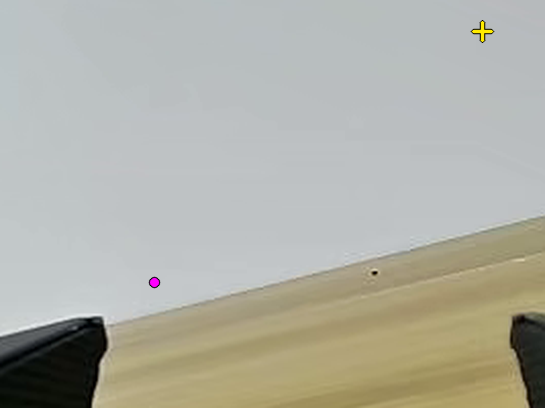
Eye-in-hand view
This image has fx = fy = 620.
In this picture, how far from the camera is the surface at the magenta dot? 60.4 centimeters
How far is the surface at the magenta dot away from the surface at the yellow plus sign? 37.7 centimeters
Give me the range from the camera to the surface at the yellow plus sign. 53.7 centimeters
